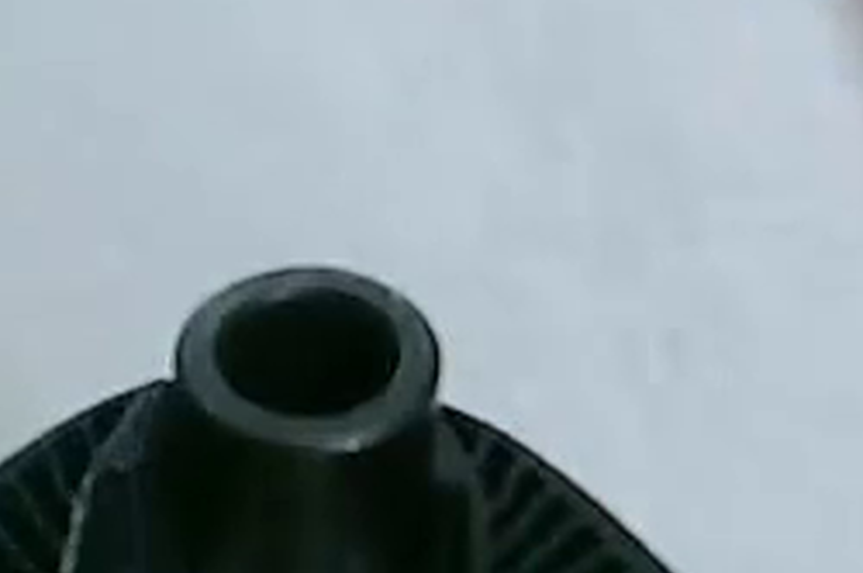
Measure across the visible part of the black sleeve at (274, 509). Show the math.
Real size: about 2.5 cm
Edges: (157, 509), (467, 509)
Apparent size = 467 - 157 = 310 px
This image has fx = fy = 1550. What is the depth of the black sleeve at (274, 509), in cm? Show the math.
Depth = focal length * real size / apparent size = 1550 * 2.5 / 310 = 12.5 cm
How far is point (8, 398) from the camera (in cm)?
23.7
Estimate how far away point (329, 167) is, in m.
0.247
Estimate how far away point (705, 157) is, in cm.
24.4
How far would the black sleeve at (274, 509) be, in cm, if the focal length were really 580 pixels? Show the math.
Depth = focal length * real size / apparent size = 580 * 2.5 / 310 = 4.7 cm
